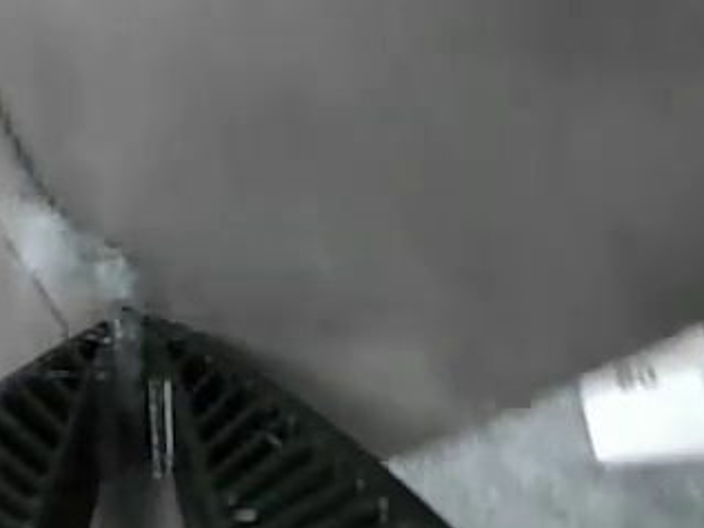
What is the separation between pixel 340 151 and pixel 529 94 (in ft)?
0.08

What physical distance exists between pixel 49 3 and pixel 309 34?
33 millimetres

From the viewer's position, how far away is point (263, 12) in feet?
0.41

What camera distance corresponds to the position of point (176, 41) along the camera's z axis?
12.3cm

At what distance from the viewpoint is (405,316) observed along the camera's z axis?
0.14m

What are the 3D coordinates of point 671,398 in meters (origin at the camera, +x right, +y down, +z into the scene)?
(0.043, 0.018, 0.149)

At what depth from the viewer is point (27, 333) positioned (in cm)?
12.9

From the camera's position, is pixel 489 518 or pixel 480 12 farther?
pixel 489 518

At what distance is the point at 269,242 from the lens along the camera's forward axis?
0.13 metres

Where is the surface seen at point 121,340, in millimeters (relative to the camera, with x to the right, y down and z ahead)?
(-29, 10, 126)

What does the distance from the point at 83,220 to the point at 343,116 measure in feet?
0.12

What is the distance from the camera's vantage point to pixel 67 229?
12.8cm

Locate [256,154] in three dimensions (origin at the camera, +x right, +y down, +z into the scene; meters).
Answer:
(-0.012, -0.014, 0.128)

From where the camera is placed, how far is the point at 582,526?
153mm

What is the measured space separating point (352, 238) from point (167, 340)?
2.8 centimetres

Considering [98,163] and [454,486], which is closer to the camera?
[98,163]

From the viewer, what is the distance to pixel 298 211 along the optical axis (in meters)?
0.13

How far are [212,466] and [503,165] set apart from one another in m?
0.06

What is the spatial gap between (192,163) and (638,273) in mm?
59

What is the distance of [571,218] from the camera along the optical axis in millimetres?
136
